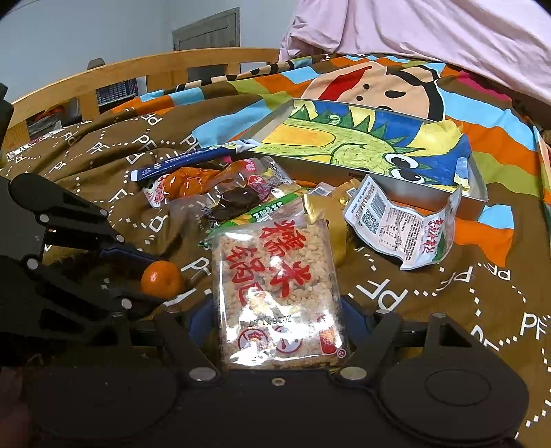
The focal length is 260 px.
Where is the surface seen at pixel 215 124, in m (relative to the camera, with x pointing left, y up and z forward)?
(0.102, 0.186, 0.382)

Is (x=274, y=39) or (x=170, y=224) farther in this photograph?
(x=274, y=39)

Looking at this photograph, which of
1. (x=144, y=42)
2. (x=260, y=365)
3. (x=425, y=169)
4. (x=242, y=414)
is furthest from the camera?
(x=144, y=42)

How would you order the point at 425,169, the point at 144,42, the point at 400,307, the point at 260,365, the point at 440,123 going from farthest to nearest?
the point at 144,42
the point at 440,123
the point at 425,169
the point at 400,307
the point at 260,365

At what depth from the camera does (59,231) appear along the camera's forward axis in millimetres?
121

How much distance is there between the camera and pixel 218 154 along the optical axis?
303mm

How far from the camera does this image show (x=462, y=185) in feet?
0.94

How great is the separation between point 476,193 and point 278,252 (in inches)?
11.38

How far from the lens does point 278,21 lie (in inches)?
39.05

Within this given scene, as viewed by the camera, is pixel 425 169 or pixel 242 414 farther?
pixel 425 169

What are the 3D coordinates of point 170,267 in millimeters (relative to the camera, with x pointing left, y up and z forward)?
(76, -20, 169)

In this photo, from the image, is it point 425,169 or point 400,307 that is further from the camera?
point 425,169

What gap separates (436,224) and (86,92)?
2.297 feet

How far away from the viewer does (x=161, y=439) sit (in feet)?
0.11

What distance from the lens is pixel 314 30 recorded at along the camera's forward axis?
2.154ft

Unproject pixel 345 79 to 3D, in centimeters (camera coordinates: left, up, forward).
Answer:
(-15.2, 36.5, 49.5)

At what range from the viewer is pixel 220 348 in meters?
0.12

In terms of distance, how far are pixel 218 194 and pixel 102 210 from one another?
112mm

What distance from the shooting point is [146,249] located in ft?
0.65

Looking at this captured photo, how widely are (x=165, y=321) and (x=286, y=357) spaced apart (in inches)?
2.45

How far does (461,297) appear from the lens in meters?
0.14

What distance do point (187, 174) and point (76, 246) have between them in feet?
0.52

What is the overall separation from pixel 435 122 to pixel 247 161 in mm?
376
